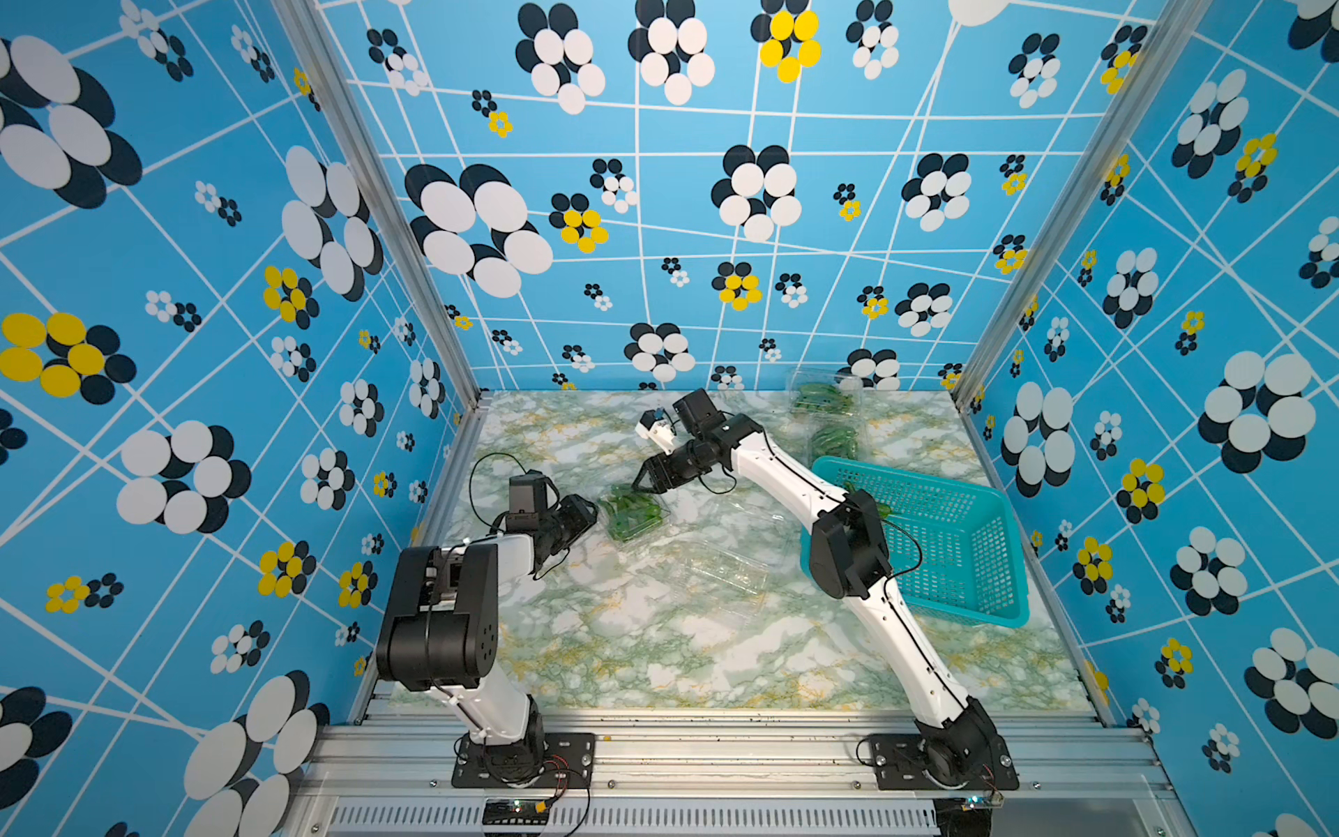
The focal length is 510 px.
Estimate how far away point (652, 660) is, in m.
0.847
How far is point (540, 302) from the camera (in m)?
1.074
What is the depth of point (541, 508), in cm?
80.1
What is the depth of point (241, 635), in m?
0.640
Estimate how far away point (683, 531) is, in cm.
99.8
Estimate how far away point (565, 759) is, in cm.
74.8
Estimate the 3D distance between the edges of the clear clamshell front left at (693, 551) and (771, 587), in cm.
15.8
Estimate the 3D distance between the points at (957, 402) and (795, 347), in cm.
42.9
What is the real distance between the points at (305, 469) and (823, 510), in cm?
72.9
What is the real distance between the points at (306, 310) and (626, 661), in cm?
71.8
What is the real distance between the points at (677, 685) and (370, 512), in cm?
60.7
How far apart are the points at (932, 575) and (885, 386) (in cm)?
49.1
